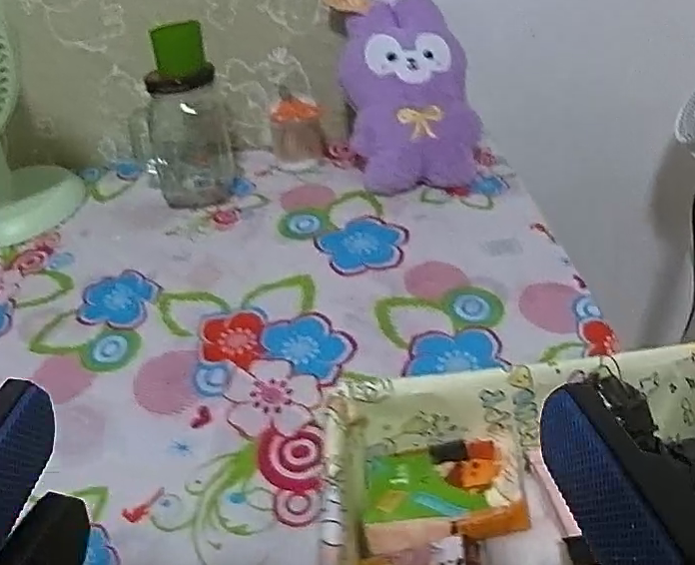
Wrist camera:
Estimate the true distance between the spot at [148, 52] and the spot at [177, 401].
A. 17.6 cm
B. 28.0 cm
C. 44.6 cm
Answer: C. 44.6 cm
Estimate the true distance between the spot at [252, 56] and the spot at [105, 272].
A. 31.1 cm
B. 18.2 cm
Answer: A. 31.1 cm
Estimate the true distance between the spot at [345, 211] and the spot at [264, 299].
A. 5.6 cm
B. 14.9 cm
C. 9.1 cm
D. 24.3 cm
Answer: B. 14.9 cm
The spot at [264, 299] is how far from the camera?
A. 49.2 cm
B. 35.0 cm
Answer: A. 49.2 cm
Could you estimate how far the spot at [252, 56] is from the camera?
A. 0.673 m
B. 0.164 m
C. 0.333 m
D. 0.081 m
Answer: A. 0.673 m
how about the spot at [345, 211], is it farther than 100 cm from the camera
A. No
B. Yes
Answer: A. No
